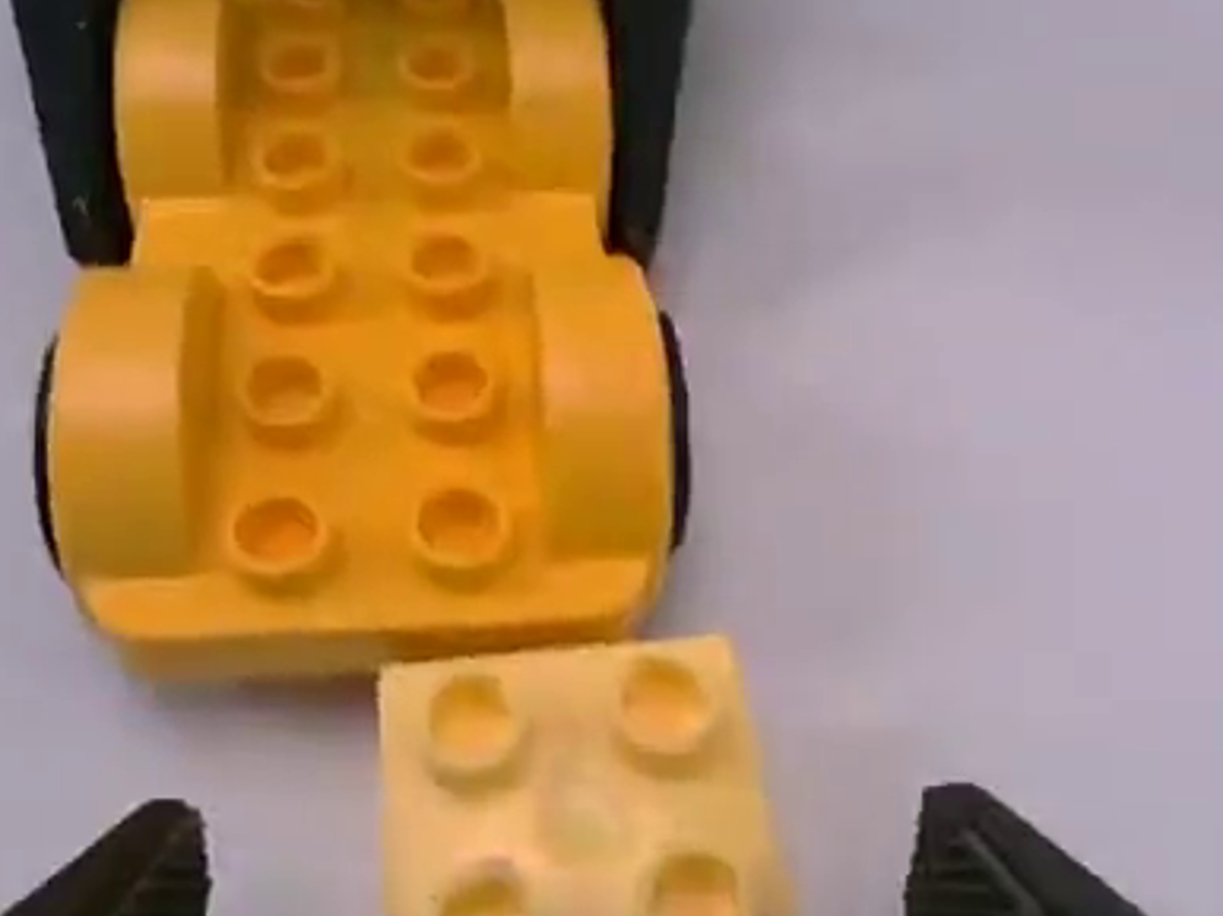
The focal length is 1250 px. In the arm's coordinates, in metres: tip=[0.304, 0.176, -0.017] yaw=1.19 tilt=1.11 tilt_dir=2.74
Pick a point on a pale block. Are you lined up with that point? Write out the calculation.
Pale block: at (590, 904)
Going straight down, the gripper lands at: (566, 868)
Offset right in the image ≈ 0.002 m
Offset up in the image ≈ -0.003 m
Image right, in the arm's axes = (cos(yaw), sin(yaw)) = (cos(1.19), sin(1.19)) = (0.372, 0.928)
Image up, in the arm's axes = (-sin(yaw), cos(yaw)) = (-0.928, 0.372)
Move = offset right × image right + offset up × image up = 0.002 × (0.372, 0.928) + (-0.003) × (-0.928, 0.372) = (0.004, 0.001) m
Goal = tip + move = (0.304, 0.176) + (0.004, 0.001) = (0.308, 0.177) m
Distance to move = √(0.004² + 0.001²) = 0.004 m
Lined up (within 0.02 m)? 0.004 < 0.02, so yes
